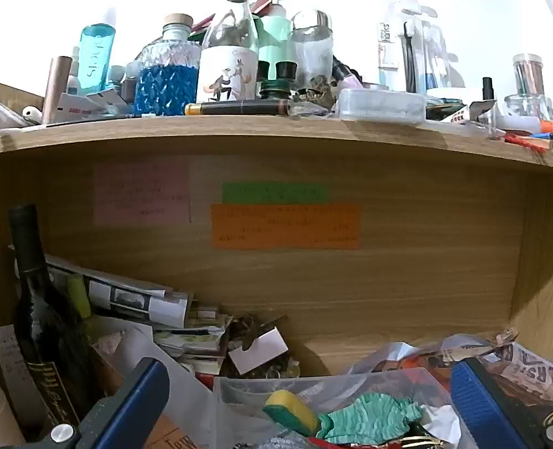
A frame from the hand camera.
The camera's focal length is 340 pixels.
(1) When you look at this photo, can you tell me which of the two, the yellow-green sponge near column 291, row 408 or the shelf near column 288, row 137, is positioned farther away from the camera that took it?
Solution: yellow-green sponge
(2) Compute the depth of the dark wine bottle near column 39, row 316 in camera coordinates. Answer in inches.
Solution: 9.0
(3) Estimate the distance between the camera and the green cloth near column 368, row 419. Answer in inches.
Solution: 10.8
